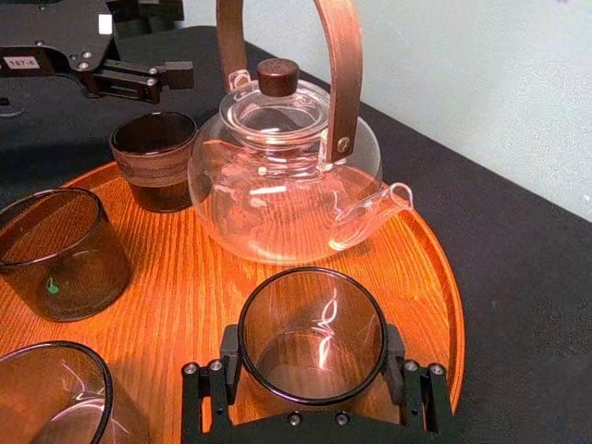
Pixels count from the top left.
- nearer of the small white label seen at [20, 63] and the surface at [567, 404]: The surface at [567, 404].
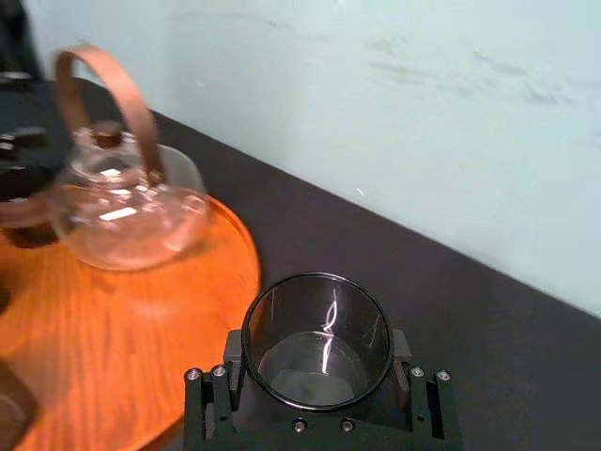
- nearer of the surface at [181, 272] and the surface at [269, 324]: The surface at [269, 324].
